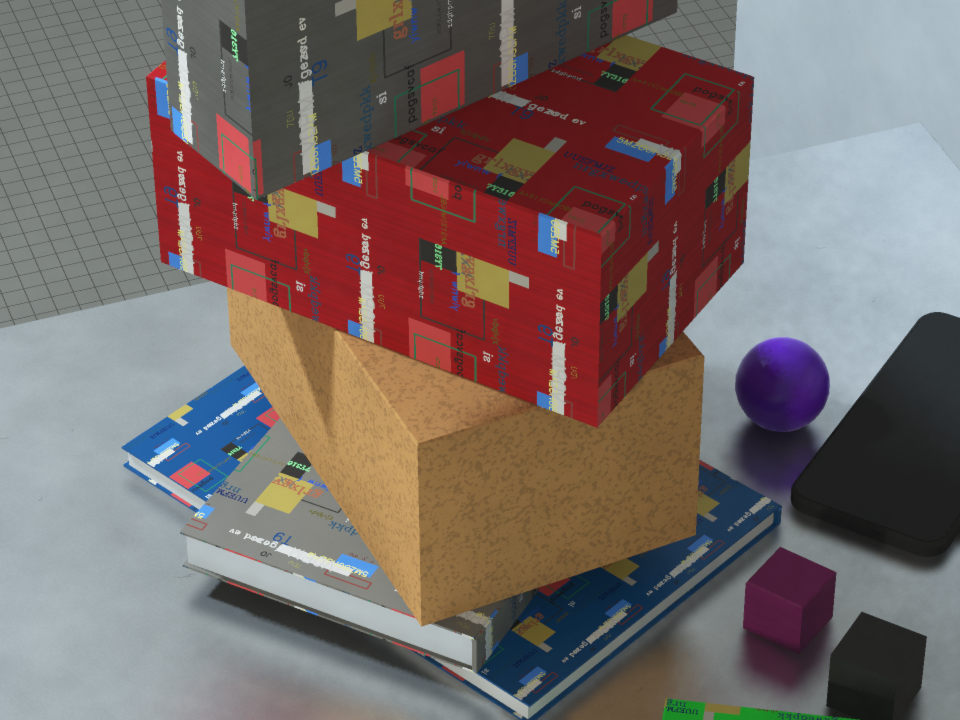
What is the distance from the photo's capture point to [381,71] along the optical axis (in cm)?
119.3

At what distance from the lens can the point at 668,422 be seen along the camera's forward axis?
1272 mm

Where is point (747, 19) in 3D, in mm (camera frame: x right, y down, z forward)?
(170, -216, 2126)

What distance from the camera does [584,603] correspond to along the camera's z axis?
51.78 inches

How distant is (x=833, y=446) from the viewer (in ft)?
4.567

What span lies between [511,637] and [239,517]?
120 mm

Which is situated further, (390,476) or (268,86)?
(390,476)

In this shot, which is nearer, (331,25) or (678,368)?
(331,25)

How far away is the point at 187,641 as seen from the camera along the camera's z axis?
131.5 centimetres

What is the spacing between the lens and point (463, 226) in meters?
1.204

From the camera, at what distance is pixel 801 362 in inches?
54.67

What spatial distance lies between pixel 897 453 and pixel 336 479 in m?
0.239

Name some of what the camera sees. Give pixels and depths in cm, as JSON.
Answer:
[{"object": "phone", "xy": [897, 449], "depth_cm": 139.0}, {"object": "block", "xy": [789, 600], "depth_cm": 129.4}]

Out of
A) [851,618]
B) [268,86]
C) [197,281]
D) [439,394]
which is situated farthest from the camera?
[197,281]

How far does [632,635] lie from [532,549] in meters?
0.064

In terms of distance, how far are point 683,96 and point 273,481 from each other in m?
0.241

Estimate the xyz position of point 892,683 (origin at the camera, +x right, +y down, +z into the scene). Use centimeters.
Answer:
(15.5, 12.2, 126.0)

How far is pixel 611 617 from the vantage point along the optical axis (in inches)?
51.54
